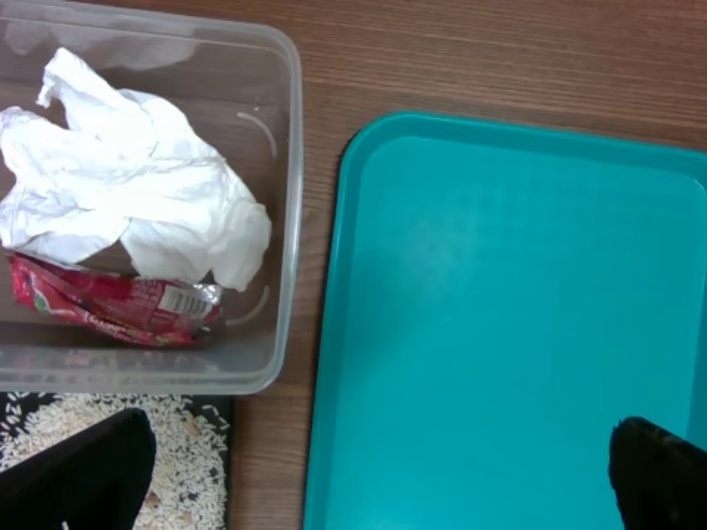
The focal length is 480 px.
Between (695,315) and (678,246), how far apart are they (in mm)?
56

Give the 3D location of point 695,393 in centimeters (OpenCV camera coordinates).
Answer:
(26.5, 10.0, 35.0)

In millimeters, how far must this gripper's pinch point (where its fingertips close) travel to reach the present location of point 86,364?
233

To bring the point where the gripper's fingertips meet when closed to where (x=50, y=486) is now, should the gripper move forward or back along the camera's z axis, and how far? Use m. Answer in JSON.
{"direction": "back", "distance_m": 0.025}

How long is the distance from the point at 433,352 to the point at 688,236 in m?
0.22

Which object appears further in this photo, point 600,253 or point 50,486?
point 600,253

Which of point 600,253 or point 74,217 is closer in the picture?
point 74,217

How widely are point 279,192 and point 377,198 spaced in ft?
0.23

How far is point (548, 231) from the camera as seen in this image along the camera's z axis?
13.57 inches

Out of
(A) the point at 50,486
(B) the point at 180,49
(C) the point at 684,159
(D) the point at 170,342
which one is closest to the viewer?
(A) the point at 50,486

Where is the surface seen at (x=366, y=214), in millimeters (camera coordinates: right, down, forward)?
(9, -36, 339)

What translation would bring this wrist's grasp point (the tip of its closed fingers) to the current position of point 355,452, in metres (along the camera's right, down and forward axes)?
(-0.003, 0.101, 0.248)

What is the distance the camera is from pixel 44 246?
1.022ft

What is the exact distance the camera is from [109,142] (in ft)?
1.01

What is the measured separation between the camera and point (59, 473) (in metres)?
0.07

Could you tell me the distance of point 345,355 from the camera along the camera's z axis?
341mm

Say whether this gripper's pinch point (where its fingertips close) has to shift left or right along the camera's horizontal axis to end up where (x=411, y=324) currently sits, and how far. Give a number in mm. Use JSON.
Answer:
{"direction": "right", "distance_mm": 37}

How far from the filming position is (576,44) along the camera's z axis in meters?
0.34

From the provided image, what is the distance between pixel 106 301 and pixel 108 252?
36mm

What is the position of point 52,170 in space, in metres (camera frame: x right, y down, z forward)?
(-0.188, -0.059, 0.310)

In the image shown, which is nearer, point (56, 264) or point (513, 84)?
point (56, 264)

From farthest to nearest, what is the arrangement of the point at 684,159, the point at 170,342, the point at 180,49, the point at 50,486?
the point at 684,159 → the point at 170,342 → the point at 180,49 → the point at 50,486

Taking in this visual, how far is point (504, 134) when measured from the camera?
0.33 metres

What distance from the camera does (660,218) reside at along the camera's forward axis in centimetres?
34.7

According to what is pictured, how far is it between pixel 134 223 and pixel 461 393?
25.3 centimetres

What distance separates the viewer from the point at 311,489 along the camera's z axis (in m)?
0.34

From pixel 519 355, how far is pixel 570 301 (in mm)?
56
